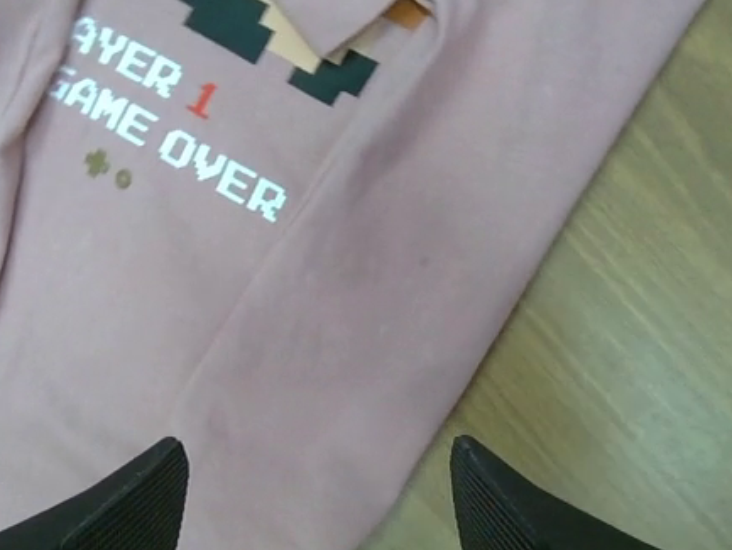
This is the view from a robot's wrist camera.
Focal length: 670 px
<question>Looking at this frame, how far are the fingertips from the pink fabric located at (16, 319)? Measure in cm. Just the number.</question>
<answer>18.8</answer>
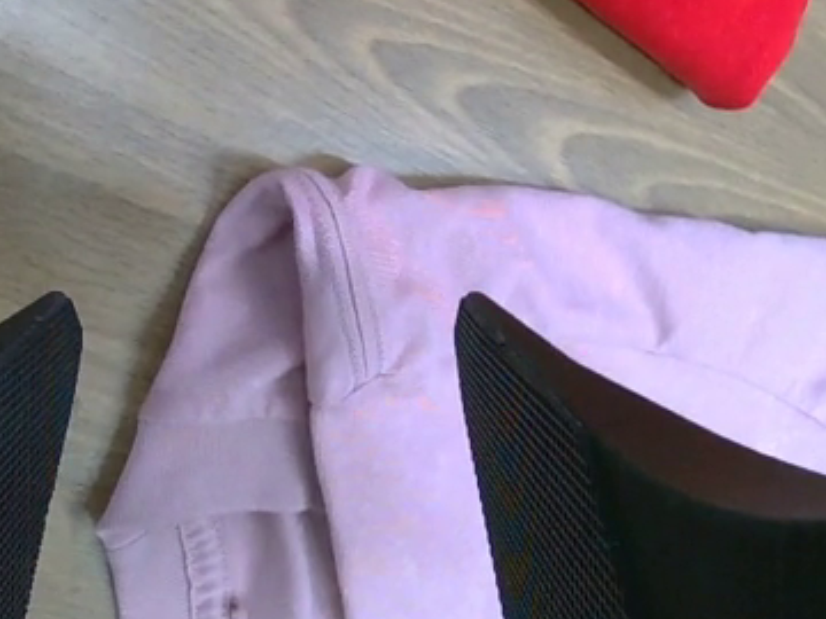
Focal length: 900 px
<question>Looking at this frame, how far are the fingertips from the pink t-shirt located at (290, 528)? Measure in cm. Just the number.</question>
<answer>9.6</answer>
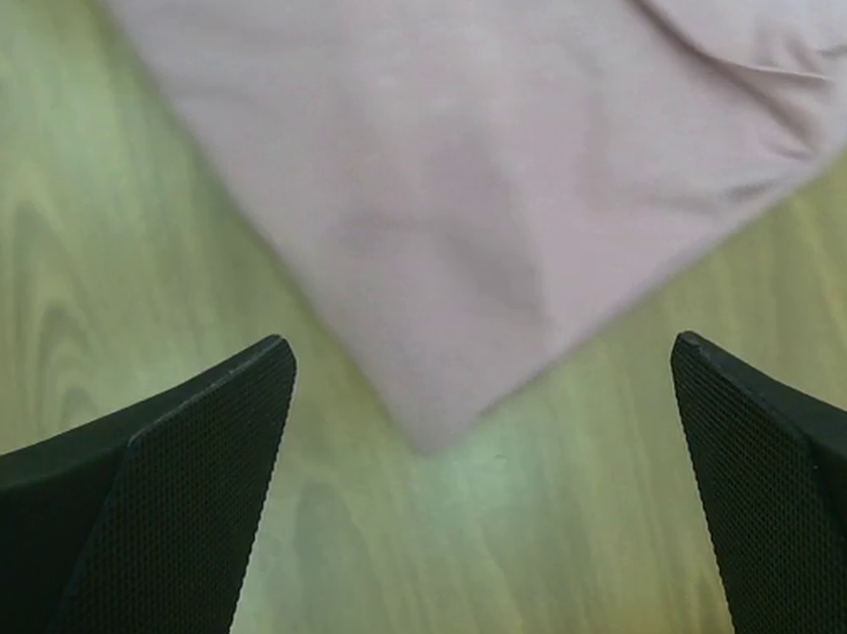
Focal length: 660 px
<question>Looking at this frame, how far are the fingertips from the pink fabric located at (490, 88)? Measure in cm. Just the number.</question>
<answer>13.0</answer>
